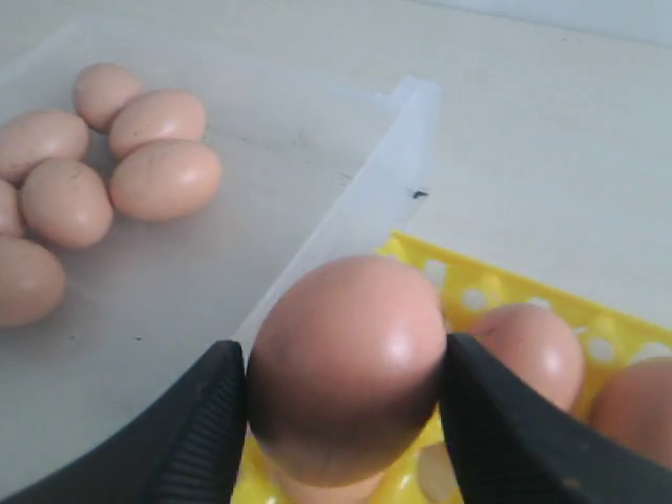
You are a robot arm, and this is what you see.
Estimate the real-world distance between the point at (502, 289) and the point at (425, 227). Best guess: 7.6 centimetres.
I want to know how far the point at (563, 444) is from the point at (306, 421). It's about 4.8 centimetres.
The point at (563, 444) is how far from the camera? Roughly 7.3 centimetres from the viewpoint.
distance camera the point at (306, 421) Roughly 10.2 centimetres from the viewpoint.
